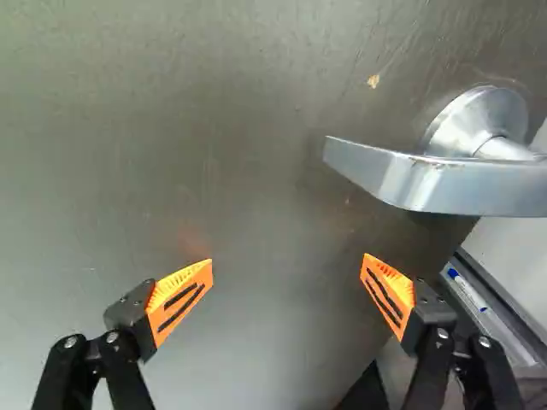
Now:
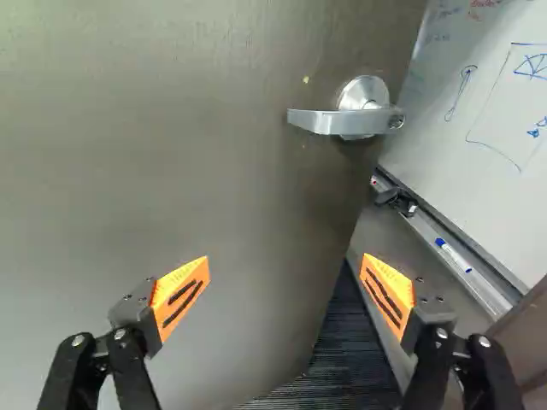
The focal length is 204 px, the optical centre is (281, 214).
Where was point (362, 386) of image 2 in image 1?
out of view
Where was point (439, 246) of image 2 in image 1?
[452, 278]
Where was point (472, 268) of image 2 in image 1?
[488, 308]
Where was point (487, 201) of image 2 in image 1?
[509, 234]
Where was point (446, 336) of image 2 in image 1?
on the gripper
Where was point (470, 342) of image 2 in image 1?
on the gripper
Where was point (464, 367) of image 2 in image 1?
on the gripper
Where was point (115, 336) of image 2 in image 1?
on the gripper
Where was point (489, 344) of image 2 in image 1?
on the gripper
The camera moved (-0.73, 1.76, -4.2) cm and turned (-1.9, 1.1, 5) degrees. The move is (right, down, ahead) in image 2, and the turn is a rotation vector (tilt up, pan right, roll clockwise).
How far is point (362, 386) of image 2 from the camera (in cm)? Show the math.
Same point in image 1: out of view, so can't triangulate
Estimated depth ≈ 87.4 cm
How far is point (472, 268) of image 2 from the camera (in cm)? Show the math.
Same point in image 1: (488, 308)
Lens distortion: too large to triangulate
Estimated depth ≈ 50.2 cm
